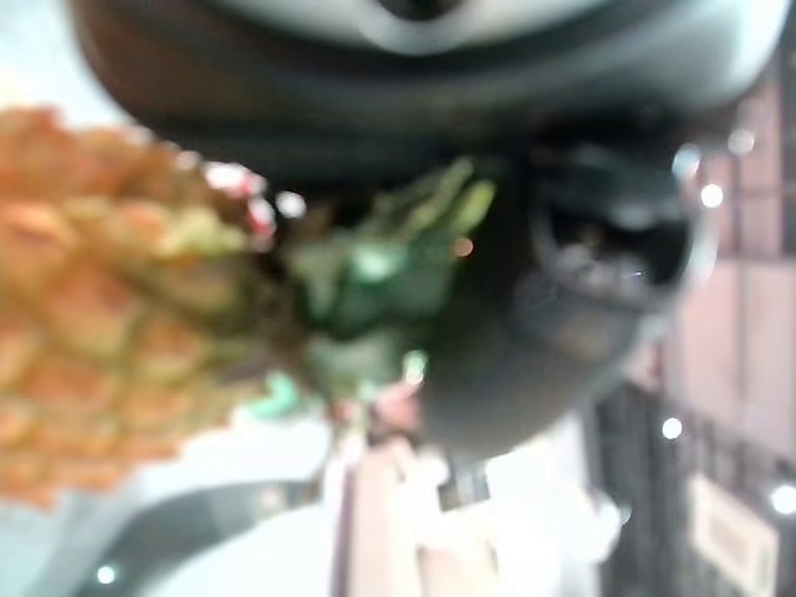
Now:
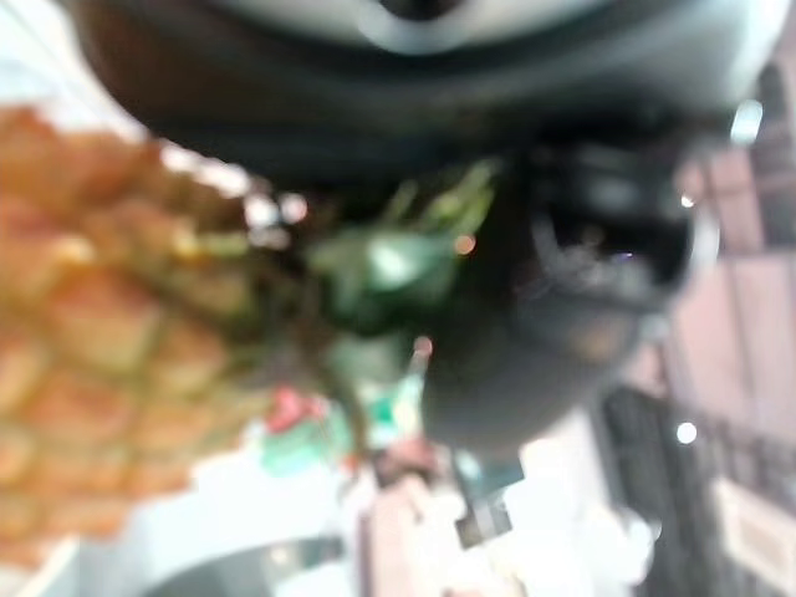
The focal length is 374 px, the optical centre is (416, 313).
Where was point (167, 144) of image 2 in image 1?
on the gripper
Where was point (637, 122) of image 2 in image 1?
on the gripper
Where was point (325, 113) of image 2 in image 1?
on the gripper
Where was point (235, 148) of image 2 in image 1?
on the gripper
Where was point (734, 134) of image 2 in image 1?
on the gripper
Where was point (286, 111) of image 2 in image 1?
on the gripper
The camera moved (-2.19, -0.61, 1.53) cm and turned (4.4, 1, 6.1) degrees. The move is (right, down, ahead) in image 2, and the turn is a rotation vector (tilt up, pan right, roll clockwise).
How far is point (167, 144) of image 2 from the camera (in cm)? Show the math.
Same point in image 1: it moves with the camera, so can't triangulate
Estimated depth ≈ 5.9 cm
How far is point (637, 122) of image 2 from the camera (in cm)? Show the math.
Same point in image 1: it moves with the camera, so can't triangulate
Estimated depth ≈ 4.7 cm
